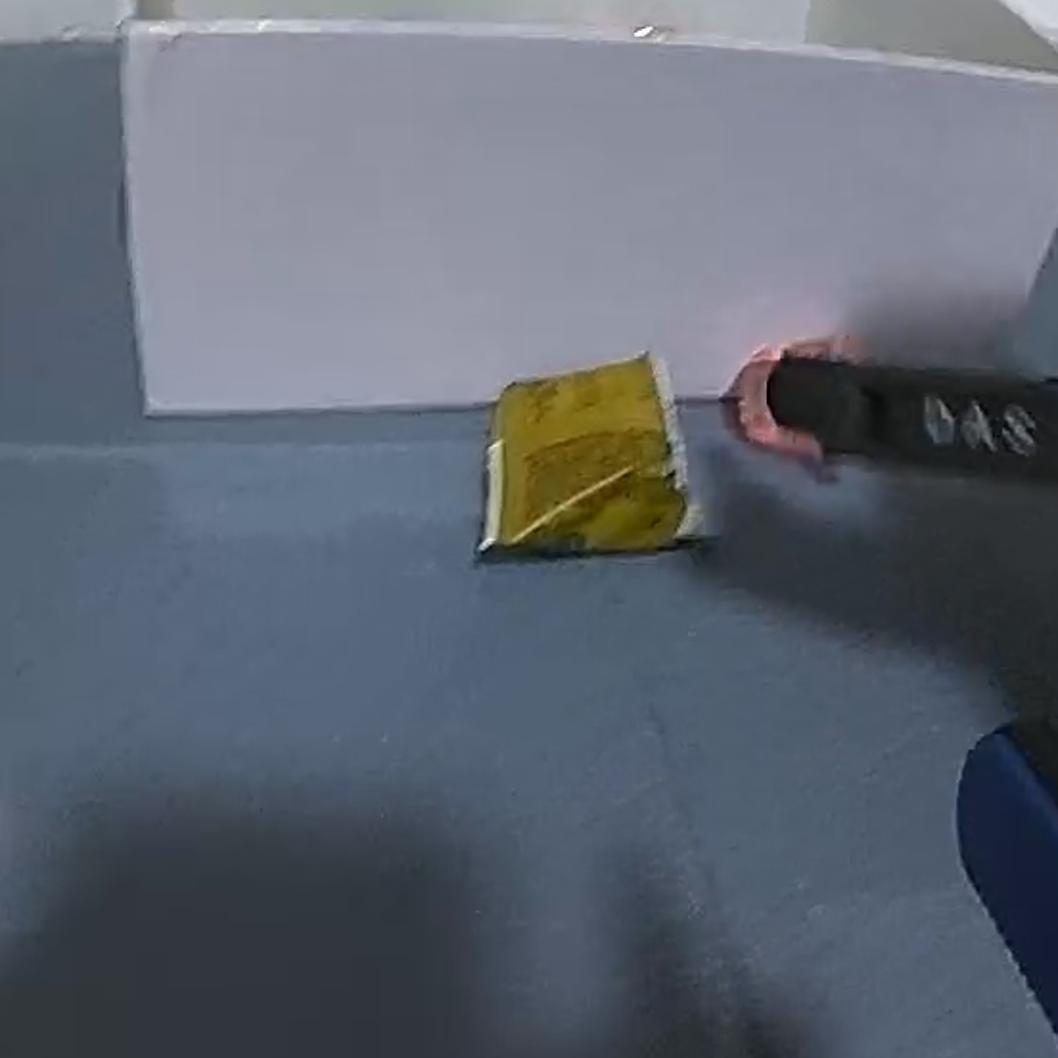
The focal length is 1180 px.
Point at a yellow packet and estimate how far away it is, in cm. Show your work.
Position in the image: (589, 453)
Edge pixels: (485, 487), (680, 448)
Size in pixels = sqrt((680 - 485)**2 + (487 - 448)**2) = 199 px
True size ~ 5.1 cm
Depth = focal length * true size / size in pixels = 1180 * 5.1 / 199 = 30.2 cm
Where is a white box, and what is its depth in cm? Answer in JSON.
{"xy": [600, 213], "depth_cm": 31.0}
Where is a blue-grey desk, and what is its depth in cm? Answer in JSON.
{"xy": [160, 786], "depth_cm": 23.7}
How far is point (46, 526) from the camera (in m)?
0.291
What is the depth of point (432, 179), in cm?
29.4
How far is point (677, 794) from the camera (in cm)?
25.2
